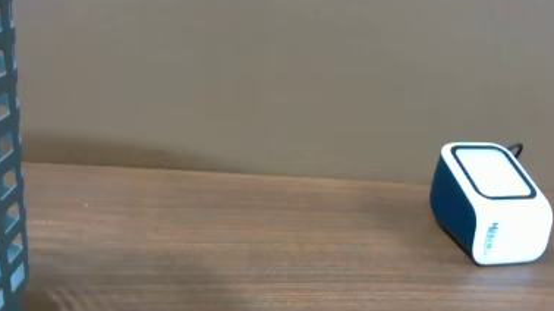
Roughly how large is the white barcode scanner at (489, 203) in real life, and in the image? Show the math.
Actual size ≈ 11.8 cm
Endpoints: (431, 203), (548, 203)
Apparent size = 548 − 431 = 117 px
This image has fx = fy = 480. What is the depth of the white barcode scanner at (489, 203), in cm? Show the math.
Depth = focal length × actual size / apparent size = 480 × 11.8 / 117 = 48.4 cm
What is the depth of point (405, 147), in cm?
62.4
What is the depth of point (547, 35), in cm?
55.8
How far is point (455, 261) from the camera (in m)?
0.481
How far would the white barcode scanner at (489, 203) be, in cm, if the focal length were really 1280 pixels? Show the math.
Depth = focal length × actual size / apparent size = 1280 × 11.8 / 117 = 129.1 cm
